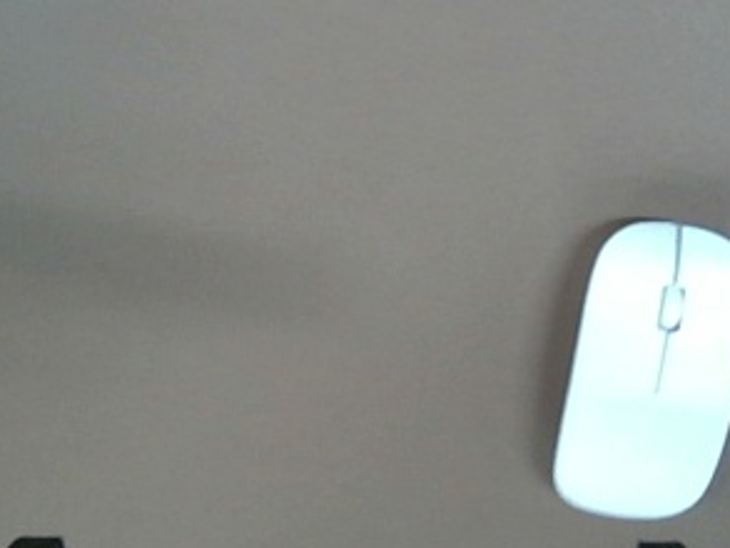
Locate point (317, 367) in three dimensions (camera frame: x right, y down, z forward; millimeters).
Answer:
(-17, 34, 362)

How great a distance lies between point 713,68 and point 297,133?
144mm

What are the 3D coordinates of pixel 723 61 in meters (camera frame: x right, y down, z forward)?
(0.121, -0.072, 0.317)

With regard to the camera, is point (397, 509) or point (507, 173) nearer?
point (507, 173)

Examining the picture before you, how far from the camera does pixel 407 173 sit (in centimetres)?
33.8

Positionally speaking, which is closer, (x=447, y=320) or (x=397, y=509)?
(x=447, y=320)

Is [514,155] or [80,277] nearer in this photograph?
[514,155]

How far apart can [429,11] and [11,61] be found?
0.147m

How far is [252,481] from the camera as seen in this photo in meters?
0.378

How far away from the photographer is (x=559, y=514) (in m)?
0.370

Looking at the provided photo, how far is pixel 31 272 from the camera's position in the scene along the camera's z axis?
0.361 meters

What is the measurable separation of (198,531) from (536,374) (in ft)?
0.481

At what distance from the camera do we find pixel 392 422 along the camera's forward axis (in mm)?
366

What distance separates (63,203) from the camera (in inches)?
13.86

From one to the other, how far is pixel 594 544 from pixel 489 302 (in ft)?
0.348

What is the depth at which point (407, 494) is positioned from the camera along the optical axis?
0.374 m

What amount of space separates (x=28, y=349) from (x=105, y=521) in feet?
0.247

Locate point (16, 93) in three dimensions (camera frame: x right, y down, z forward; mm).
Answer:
(-122, -64, 342)

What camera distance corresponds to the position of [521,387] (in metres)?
0.357

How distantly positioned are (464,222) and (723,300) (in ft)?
0.301

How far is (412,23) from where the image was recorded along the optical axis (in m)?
0.323
